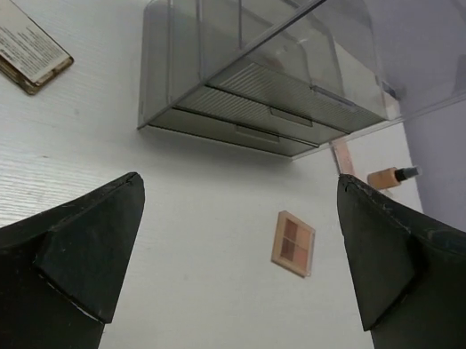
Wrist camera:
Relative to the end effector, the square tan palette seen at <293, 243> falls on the right.
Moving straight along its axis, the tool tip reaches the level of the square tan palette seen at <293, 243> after 10.8 cm.
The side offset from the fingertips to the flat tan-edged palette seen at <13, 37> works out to 19.7 cm to the left.
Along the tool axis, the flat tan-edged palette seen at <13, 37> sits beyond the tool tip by 17.1 cm.
